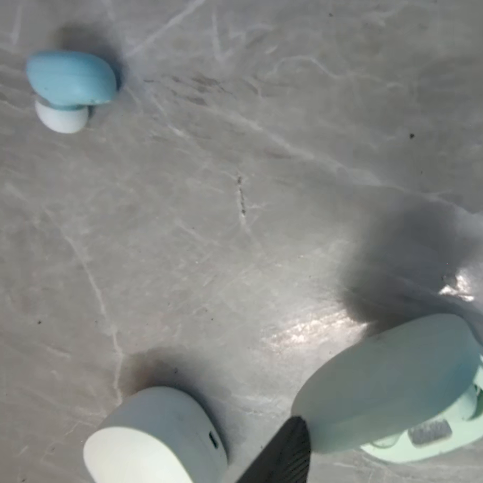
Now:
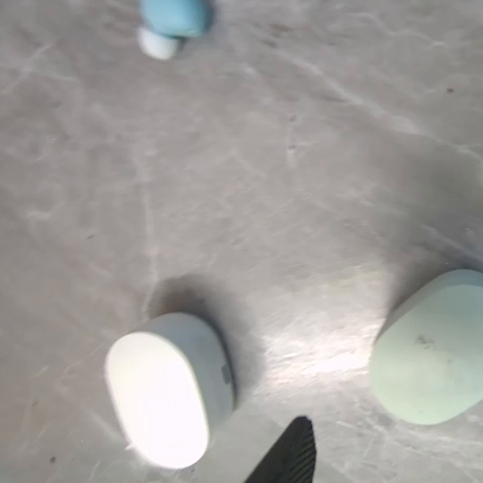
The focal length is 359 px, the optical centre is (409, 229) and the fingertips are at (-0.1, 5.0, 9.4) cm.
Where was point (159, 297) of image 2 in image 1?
[129, 372]
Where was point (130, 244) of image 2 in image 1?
[85, 325]
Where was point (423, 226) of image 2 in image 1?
[398, 279]
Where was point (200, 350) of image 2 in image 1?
[180, 429]
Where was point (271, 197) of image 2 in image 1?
[229, 265]
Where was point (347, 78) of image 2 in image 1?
[293, 132]
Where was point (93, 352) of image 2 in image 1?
[71, 429]
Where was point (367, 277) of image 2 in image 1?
[347, 333]
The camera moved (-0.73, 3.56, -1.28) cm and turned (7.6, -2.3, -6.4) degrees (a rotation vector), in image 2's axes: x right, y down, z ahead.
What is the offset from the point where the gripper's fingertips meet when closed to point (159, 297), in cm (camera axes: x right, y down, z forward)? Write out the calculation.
In image 1: (129, 372)
Lens distortion: small
Corrected for the turn = (129, 372) rotated by (-7.6, 2.3, 6.4) degrees = (119, 392)
Shift in y = 392 - 297 = 95 px
Pixels from centre = 392 - 229 = 163 px
Depth = (focal length × move down - pixels from centre × move ahead) / shift = (359 × 3.56 - 163 × (-1.28)) / 95 = (1278.04 - (-208.64)) / 95 = 1486.68 / 95 = 15.6 cm
Right of the camera ≈ -10.8 cm
Down from the camera ≈ 2.8 cm
From the fingertips = (right, down, depth) - fingertips = (-10.8, 2.8, 15.6) - (-0.1, 5.0, 9.4) = (-10.7, -2.2, 6.2) cm
Between the fingers? no
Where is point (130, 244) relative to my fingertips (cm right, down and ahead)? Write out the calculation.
In image 1: (85, 325)
Lens distortion: small
Corrected for the turn = (85, 325) rotated by (-7.6, 2.3, 6.4) degrees = (88, 337)
Shift in y = 337 - 244 = 93 px
Pixels from centre = 337 - 229 = 108 px
Depth = (focal length × move down - pixels from centre × move ahead) / shift = (359 × 3.56 - 108 × (-1.28)) / 93 = (1278.04 - (-138.24)) / 93 = 1416.28 / 93 = 15.2 cm
Right of the camera = (x - centre x) × depth / focal length = (130 - 409) × 15.2 / 359 = -11.8 cm
Down from the camera = (y - centre y) × depth / focal length = (244 - 229) × 15.2 / 359 = 0.6 cm
From the fingertips = (right, down, depth) - fingertips = (-11.8, 0.6, 15.2) - (-0.1, 5.0, 9.4) = (-11.7, -4.4, 5.8) cm
Between the fingers? no
